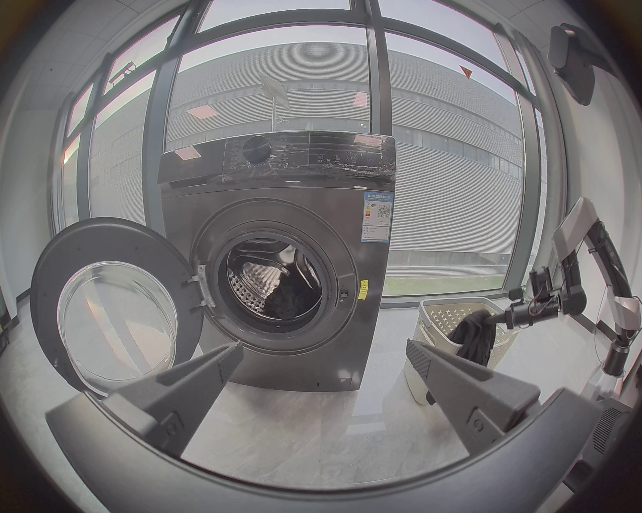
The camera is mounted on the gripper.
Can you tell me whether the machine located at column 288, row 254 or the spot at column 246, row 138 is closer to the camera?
The spot at column 246, row 138 is the nearer one.
